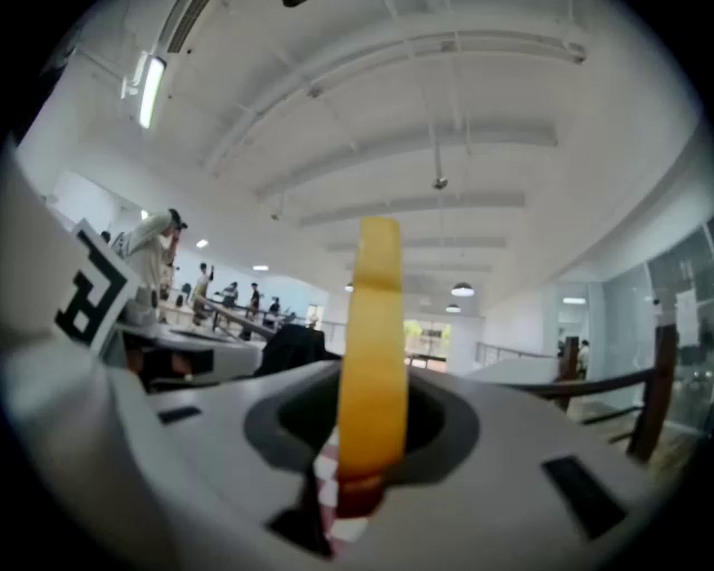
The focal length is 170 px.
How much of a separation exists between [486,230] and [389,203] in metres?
2.253

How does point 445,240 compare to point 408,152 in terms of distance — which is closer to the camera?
point 408,152

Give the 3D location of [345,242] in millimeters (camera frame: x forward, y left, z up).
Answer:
(5104, 502, 1207)

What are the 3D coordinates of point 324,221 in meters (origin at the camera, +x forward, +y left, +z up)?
(4.010, 0.935, 1.505)

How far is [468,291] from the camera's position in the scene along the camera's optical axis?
11.429 feet

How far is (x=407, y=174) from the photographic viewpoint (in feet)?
8.210

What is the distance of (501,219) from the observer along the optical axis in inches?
106.73

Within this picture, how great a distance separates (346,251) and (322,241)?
84.1cm

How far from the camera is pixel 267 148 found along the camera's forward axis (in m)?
2.130

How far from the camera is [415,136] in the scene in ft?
5.938

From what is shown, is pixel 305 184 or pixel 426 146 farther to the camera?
pixel 305 184

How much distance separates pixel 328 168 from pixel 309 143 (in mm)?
516

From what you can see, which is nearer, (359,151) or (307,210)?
(359,151)

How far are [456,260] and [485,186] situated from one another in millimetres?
2446

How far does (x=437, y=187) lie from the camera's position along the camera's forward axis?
1.694m

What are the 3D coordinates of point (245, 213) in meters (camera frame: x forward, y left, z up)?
(3.526, 2.868, 1.689)

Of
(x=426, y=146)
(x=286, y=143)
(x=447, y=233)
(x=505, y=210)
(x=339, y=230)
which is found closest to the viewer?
(x=426, y=146)

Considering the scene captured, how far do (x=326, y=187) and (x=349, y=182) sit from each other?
1.705ft

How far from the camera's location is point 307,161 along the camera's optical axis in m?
2.460

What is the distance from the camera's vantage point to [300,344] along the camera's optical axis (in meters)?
0.793

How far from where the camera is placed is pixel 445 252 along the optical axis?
4.201 metres

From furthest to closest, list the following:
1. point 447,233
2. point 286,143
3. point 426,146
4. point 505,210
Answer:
point 447,233, point 505,210, point 286,143, point 426,146

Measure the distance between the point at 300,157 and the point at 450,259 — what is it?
4.367 m
